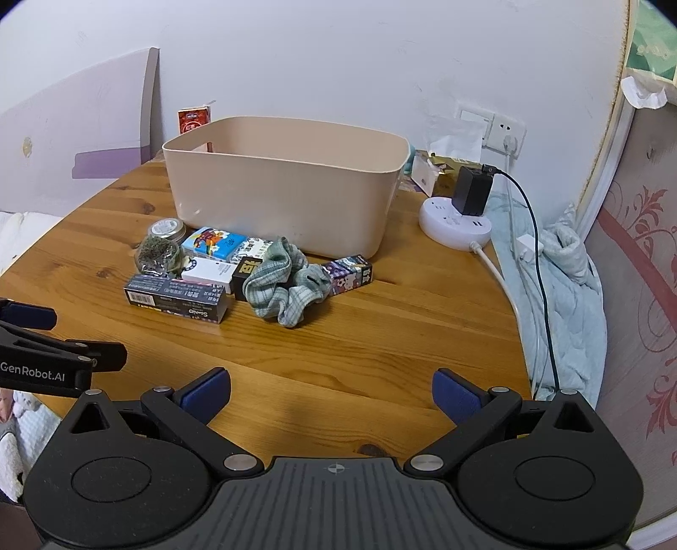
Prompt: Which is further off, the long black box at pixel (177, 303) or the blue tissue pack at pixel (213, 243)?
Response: the blue tissue pack

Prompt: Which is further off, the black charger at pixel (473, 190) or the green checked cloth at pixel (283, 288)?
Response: the black charger

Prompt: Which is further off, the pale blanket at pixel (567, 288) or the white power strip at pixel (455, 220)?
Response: the pale blanket

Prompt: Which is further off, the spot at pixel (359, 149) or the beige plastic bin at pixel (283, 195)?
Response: the spot at pixel (359, 149)

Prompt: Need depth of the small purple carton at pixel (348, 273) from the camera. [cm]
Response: 31.1 centimetres

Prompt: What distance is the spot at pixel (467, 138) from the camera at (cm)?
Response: 51.6 centimetres

